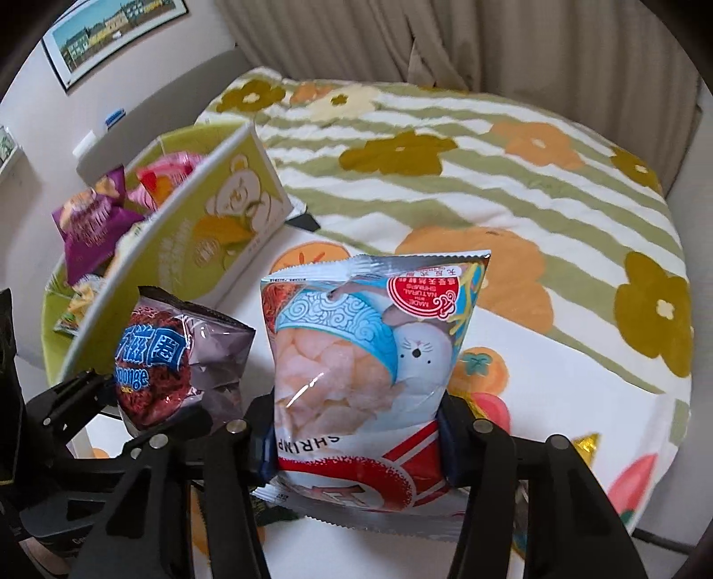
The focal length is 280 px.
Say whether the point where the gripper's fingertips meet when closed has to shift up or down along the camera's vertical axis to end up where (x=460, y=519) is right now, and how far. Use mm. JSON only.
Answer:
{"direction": "down", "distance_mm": 45}

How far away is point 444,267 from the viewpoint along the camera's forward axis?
0.088 metres

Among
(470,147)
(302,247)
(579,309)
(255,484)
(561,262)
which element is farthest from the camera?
(470,147)

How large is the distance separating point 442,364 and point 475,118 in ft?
2.773

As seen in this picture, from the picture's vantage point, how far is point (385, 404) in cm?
7.6

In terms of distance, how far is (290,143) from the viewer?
75.5cm

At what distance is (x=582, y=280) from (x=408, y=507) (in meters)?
0.471

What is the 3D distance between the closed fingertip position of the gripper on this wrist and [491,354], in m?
0.108

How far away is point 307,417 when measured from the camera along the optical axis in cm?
7.6

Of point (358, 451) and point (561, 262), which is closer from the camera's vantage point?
point (358, 451)

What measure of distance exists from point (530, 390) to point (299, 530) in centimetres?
19.4

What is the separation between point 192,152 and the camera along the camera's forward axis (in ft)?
0.894

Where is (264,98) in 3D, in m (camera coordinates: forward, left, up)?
(0.869, 0.391, 0.876)

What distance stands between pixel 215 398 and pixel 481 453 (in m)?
0.118

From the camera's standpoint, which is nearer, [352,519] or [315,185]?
[352,519]

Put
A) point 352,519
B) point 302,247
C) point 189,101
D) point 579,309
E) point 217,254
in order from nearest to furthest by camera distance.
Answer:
point 352,519, point 217,254, point 302,247, point 579,309, point 189,101

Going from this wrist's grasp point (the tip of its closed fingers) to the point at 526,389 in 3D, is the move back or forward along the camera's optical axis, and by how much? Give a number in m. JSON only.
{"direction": "forward", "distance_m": 0.030}

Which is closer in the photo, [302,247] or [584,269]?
[302,247]

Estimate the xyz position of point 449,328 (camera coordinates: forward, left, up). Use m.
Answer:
(0.081, -0.029, -0.008)

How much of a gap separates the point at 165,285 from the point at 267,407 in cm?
16.7

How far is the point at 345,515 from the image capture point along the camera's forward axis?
3.30 inches

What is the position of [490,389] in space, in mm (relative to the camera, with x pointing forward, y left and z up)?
(166, -92, -59)

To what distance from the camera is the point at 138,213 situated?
9.93 inches

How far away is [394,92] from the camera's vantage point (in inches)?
30.18

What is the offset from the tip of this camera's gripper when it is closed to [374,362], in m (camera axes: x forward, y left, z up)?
(-0.052, -0.004, 0.020)

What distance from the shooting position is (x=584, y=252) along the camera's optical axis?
367mm

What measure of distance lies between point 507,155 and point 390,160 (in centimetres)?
29.9
